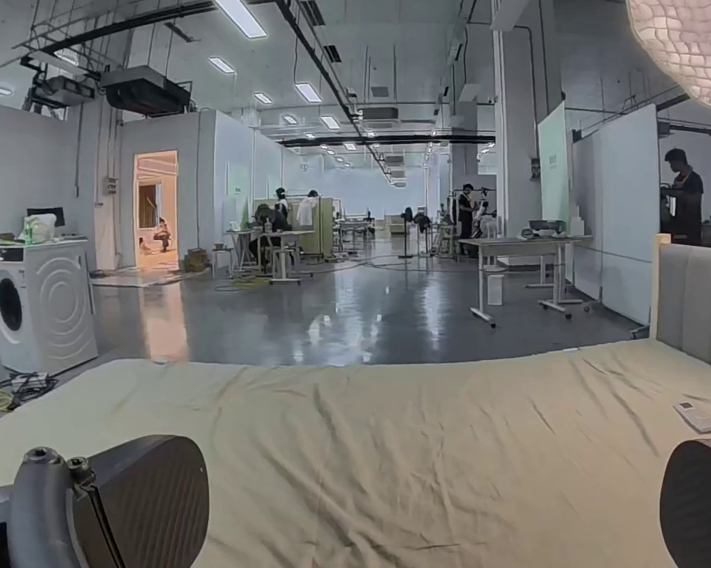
Need depth of the surface at (x=655, y=152) from the camera.
Answer:
Close to 226 centimetres.
Tell me the distance from the viewpoint to the surface at (x=328, y=517).
Answer:
Around 59 centimetres.
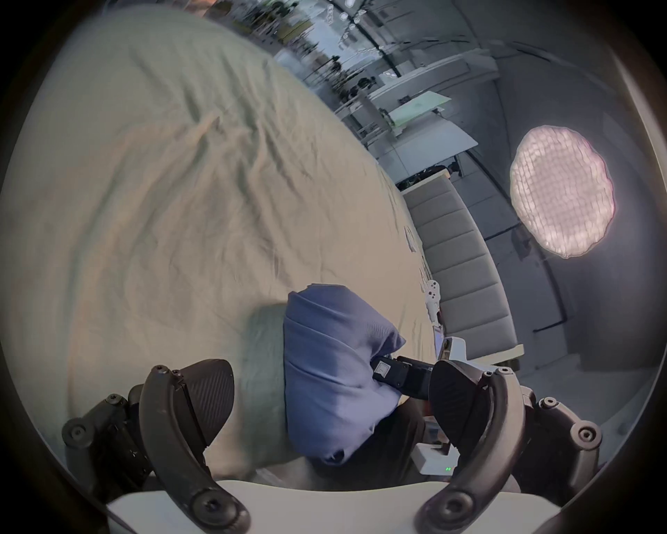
Need depth of the surface at (x=294, y=254) from the camera.
Answer:
Close to 22 centimetres.
Tell me the distance from the viewpoint to the surface at (x=382, y=102).
Answer:
Around 416 centimetres.
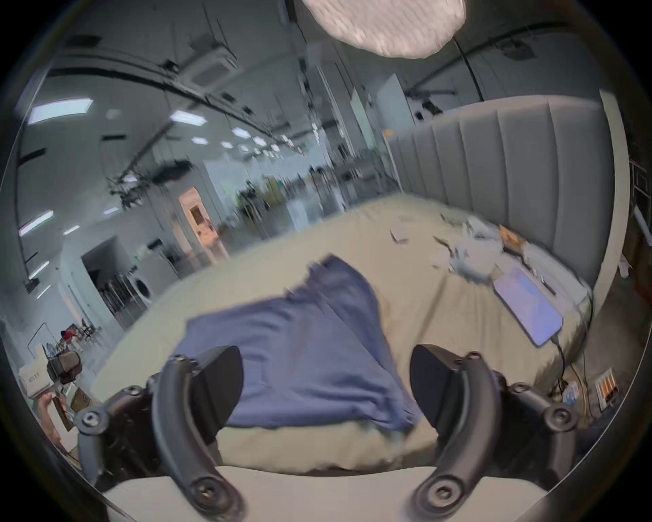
Need depth of the surface at (x=410, y=251) from the camera.
Answer:
Close to 53 centimetres.
Tell me the distance from the viewpoint to the surface at (x=280, y=254).
Answer:
Around 93 centimetres.
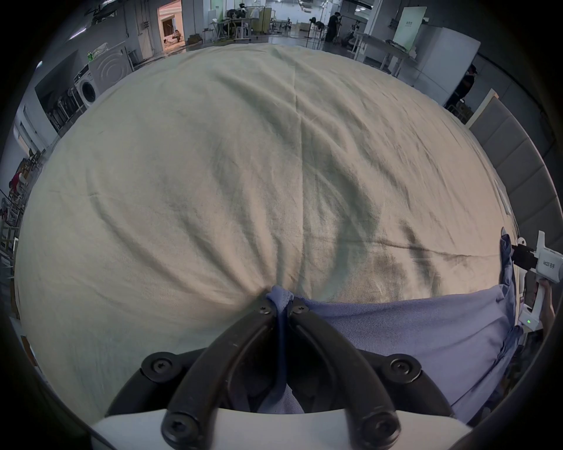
Need depth of the surface at (x=305, y=120) from the camera.
Answer:
Close to 14 centimetres.
Tell me the distance from the viewpoint to the surface at (x=395, y=139).
Answer:
Around 16 centimetres.
